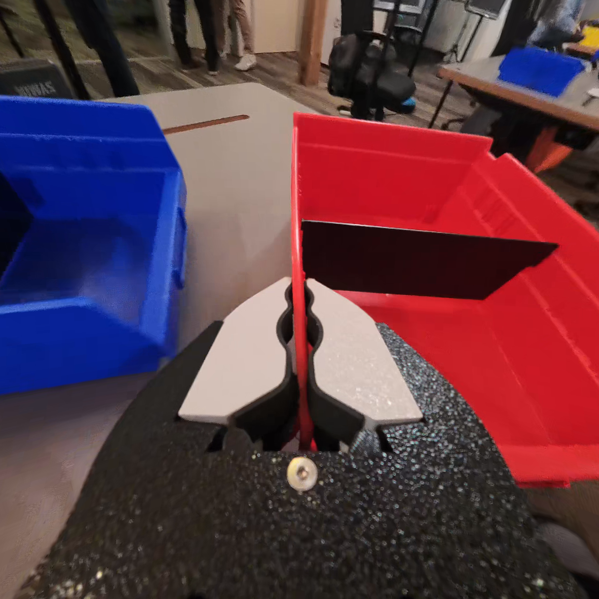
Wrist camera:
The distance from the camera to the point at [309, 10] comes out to 100.7 inches.
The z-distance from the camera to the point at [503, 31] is 78.4 inches.
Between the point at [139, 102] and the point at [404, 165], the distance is 19.8 inches.
